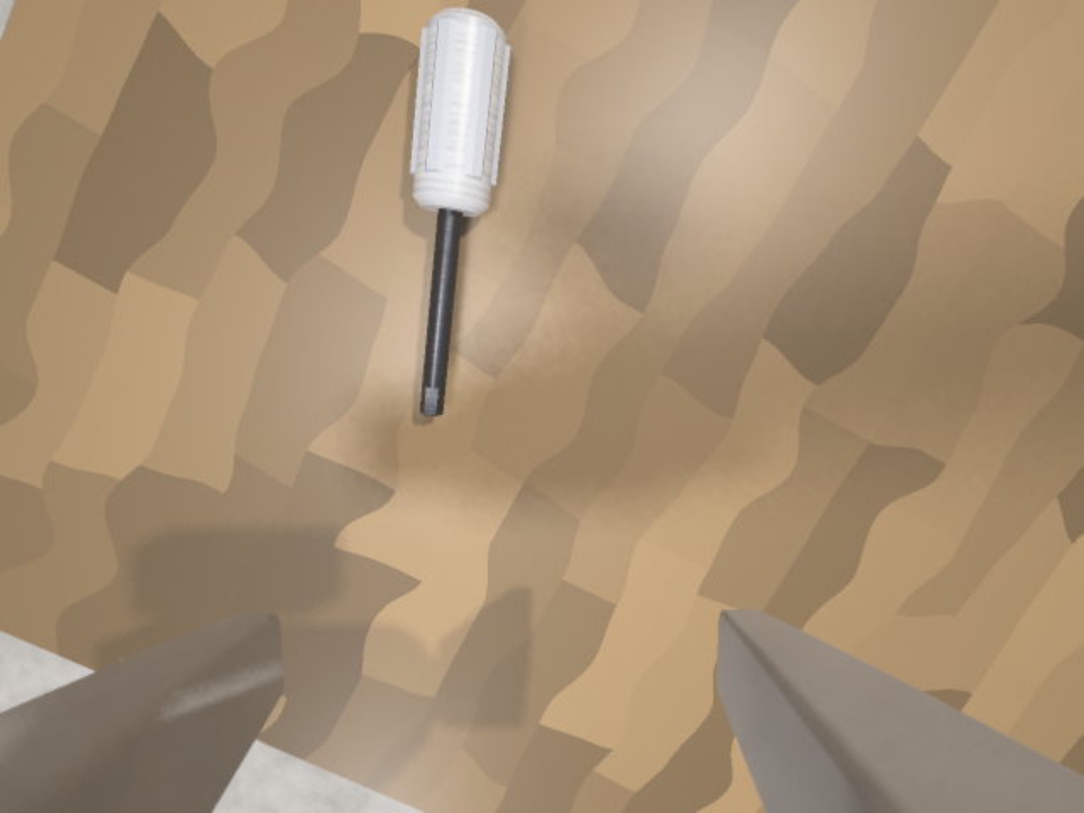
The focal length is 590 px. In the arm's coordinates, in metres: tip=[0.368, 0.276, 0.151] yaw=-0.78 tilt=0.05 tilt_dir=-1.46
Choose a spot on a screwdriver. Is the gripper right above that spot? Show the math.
Screwdriver: pixel (454, 158)
Going straight down, the gripper lands at: (510, 480)
Error right in the picture ≈ -0.014 m
Error up in the picture ≈ 0.112 m
Picture right, in the arm's axes = (cos(yaw), sin(yaw)) = (cos(-0.78), sin(-0.78)) = (0.711, -0.703)
Picture up, in the arm's axes = (-sin(yaw), cos(yaw)) = (0.703, 0.711)
Move = error right × picture right + error up × picture up = -0.014 × (0.711, -0.703) + 0.112 × (0.703, 0.711) = (0.069, 0.089) m
New position = tip + move = (0.368, 0.276) + (0.069, 0.089) = (0.437, 0.365) m
Length of the move = √(0.069² + 0.089²) = 0.113 m
Lined up (within 0.02 m)? 0.113 ≥ 0.02, so no
